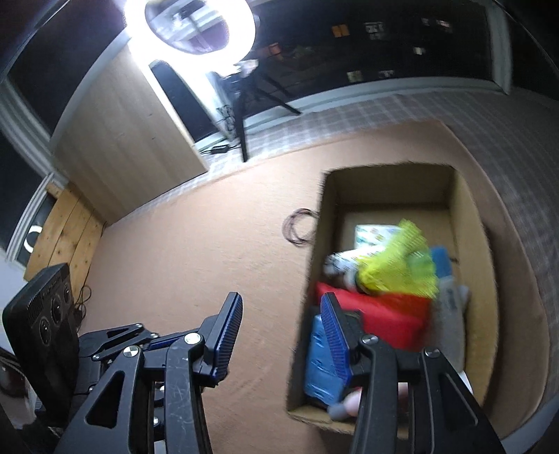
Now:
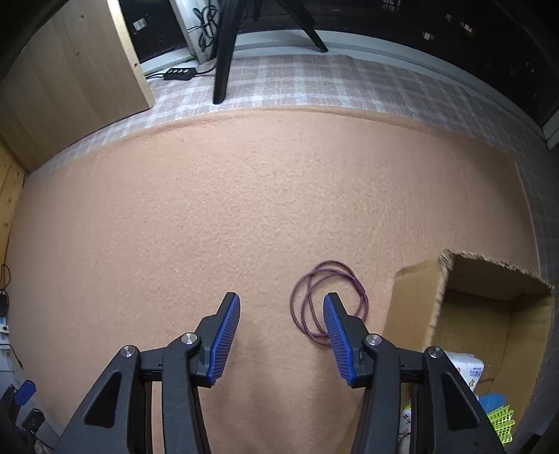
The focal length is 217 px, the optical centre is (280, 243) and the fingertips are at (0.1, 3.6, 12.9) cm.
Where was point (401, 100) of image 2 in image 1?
[343, 126]
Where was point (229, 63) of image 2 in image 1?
[244, 136]
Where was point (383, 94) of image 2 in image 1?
[332, 127]
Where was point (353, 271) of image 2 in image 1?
[312, 210]
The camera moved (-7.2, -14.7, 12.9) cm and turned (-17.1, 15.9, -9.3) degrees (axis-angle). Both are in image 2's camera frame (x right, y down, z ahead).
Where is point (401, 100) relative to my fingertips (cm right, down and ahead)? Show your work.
In image 1: (343, 126)
Lens distortion: too large to triangulate
Estimated depth ~ 18.4 cm
Right of the camera ~ 14.3 cm
Down from the camera ~ -16.9 cm
From the fingertips = (right, down, depth) - fingertips = (14.3, -16.9, 18.4) - (0.1, 3.6, 12.9) = (14.2, -20.5, 5.5) cm
Would closing now pinch that exact spot? no
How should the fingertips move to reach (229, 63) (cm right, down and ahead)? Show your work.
In image 1: (244, 136)
Lens distortion: too large to triangulate
Estimated depth ~ 16.3 cm
Right of the camera ~ -5.4 cm
Down from the camera ~ -18.9 cm
From the fingertips = (right, down, depth) - fingertips = (-5.4, -18.9, 16.3) - (0.1, 3.6, 12.9) = (-5.5, -22.5, 3.4) cm
Would closing now pinch that exact spot? no
